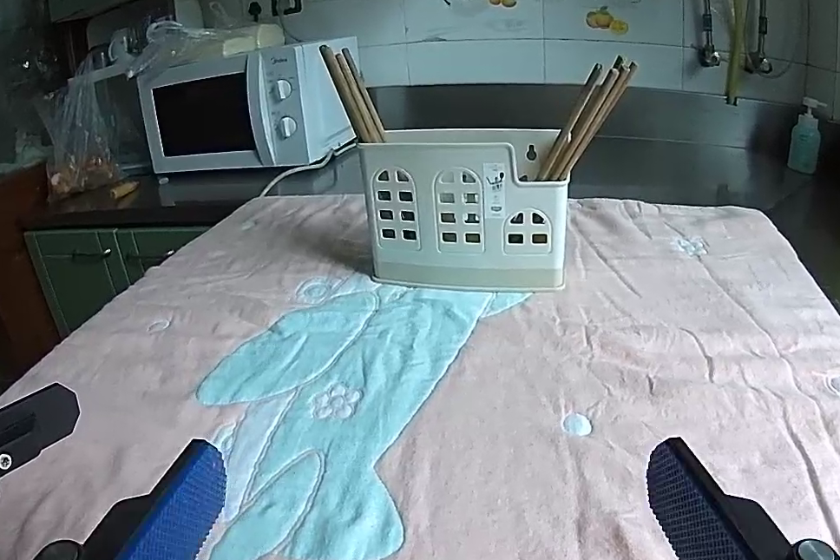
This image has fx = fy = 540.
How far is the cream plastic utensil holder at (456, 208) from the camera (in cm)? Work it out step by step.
Physical size ≈ 18.9 cm
Edge pixels: (368, 209), (567, 209)
Size in pixels = 567 − 368 = 199 px
Distance = focal length × physical size ÷ size in pixels = 540 × 18.9 ÷ 199 = 51.3 cm
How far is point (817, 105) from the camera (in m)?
0.90
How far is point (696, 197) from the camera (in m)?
0.78
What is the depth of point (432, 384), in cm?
39.8
